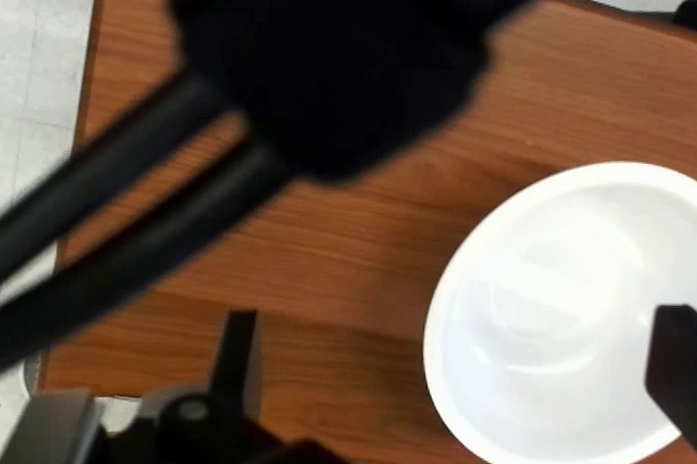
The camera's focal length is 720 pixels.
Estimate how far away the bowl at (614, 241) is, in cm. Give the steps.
True size ≈ 21.0 cm
Edges: (480, 457), (692, 179)
Apparent size = √((692 - 480)² + (457 - 179)²) = 350 px
Depth = focal length · true size / apparent size = 720 · 21.0 / 350 = 43.2 cm
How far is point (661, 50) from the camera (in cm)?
46.1
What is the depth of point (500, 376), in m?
0.487
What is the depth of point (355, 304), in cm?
49.8
